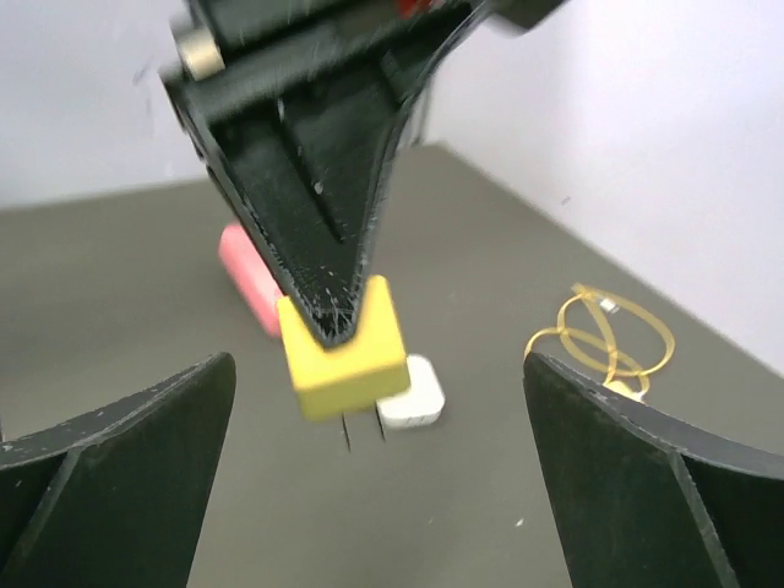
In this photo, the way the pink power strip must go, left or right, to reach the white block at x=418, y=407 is right.
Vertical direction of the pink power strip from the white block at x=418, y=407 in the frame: up
